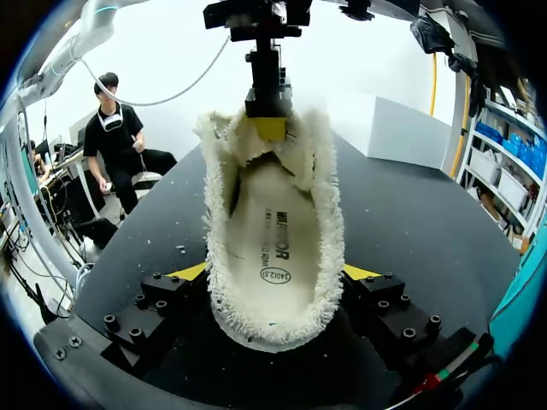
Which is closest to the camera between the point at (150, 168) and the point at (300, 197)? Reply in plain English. Closer: the point at (300, 197)
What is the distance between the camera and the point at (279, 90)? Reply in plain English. Around 12.3cm.
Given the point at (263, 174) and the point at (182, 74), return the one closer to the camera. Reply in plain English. The point at (263, 174) sits closer.
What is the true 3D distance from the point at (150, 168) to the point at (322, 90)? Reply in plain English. Close to 143.2cm.
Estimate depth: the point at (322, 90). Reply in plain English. The depth is 115.1cm.
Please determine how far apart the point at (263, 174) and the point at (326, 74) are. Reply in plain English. ~137.3cm
